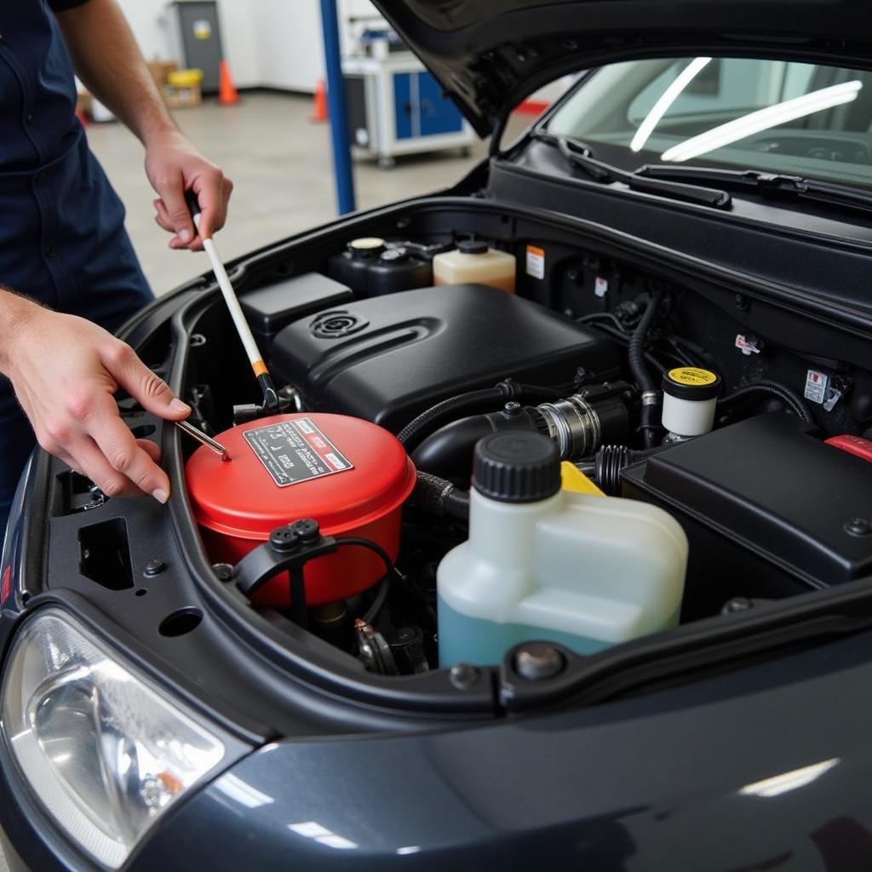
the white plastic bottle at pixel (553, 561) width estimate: 19 cm
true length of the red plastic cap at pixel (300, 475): 22 cm
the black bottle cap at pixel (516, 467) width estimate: 7 cm
